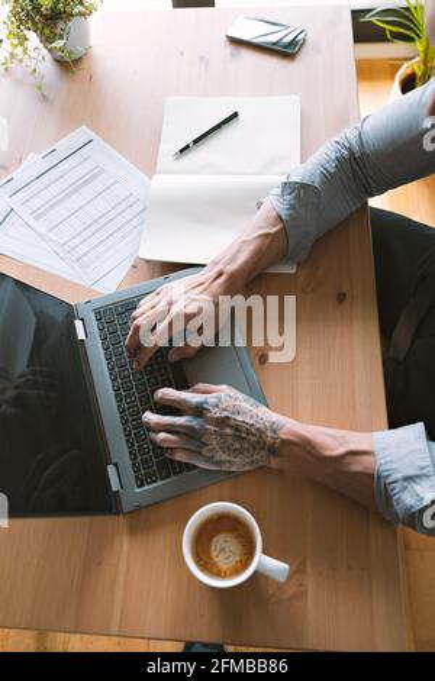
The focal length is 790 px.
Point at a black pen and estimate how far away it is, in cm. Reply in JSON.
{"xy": [206, 134], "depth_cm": 129.5}
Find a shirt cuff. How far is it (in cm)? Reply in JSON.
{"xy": [297, 215], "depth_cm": 120.3}
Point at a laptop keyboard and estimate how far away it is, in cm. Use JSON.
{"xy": [138, 394], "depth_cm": 114.9}
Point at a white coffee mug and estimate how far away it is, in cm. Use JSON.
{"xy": [255, 562], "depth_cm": 99.3}
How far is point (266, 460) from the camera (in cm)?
109.5
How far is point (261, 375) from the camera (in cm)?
114.4
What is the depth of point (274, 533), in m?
1.06
